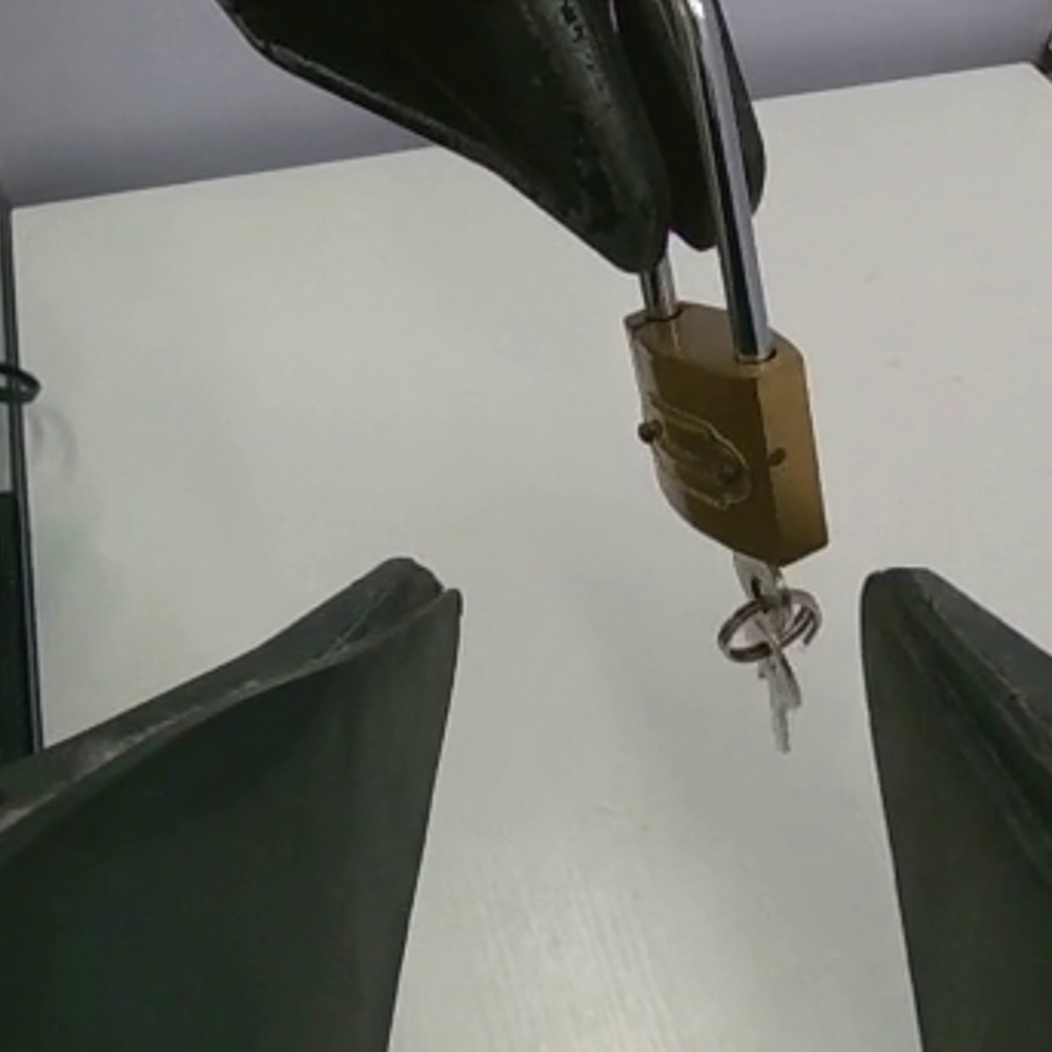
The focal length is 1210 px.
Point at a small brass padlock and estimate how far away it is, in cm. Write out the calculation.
Position in the image: (734, 430)
Edges: (712, 306), (742, 556)
Apparent span = sqrt((742 - 712)**2 + (556 - 306)**2) = 252 px
Physical span ~ 3.1 cm
Distance from the camera = focal length * physical span / apparent span = 1210 * 3.1 / 252 = 14.9 cm
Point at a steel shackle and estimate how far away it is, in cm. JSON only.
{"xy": [731, 200], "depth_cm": 13.9}
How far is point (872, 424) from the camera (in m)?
0.62
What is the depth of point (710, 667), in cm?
50.9
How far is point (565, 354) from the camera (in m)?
0.63
